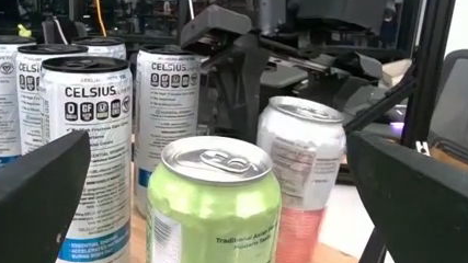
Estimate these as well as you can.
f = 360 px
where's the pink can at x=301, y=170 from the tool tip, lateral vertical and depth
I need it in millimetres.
70 to the right, then 82 down, then 110 forward

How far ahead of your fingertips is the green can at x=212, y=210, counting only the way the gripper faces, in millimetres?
25

